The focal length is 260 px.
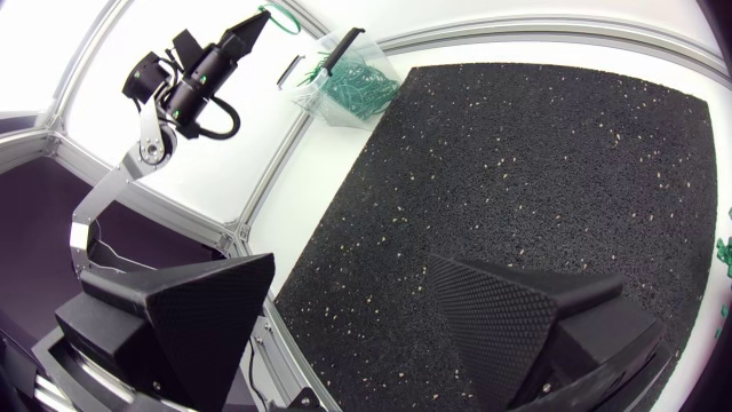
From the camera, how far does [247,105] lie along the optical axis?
0.713 m

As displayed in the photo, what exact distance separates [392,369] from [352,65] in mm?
498

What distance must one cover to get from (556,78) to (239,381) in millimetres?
1911

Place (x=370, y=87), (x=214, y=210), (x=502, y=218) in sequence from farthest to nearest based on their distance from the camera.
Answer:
(x=214, y=210)
(x=370, y=87)
(x=502, y=218)

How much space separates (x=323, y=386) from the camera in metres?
0.313

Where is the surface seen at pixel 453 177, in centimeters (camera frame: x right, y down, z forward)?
(13.3, -2.0, 33.5)

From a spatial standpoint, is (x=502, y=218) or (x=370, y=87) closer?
(x=502, y=218)

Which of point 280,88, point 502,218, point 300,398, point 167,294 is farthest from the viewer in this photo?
point 280,88

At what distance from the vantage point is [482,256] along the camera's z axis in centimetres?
26.0

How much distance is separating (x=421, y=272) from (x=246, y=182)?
25.68 inches

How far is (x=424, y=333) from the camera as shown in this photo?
0.264m

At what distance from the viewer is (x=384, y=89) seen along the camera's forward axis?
51.0cm

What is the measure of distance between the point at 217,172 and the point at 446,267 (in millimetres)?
783

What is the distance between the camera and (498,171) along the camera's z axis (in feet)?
0.951

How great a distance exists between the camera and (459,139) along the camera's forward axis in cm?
35.5

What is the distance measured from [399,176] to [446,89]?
0.183 metres

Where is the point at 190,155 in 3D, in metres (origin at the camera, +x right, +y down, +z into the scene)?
(-0.490, -0.113, 0.657)

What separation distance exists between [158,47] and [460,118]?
803 millimetres

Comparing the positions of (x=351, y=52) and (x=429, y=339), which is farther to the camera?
(x=351, y=52)

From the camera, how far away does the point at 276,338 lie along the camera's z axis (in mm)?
400

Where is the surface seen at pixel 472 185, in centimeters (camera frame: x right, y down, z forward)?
(14.9, -0.9, 30.8)

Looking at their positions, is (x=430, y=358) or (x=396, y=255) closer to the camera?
(x=430, y=358)

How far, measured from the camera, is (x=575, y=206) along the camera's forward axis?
0.201m
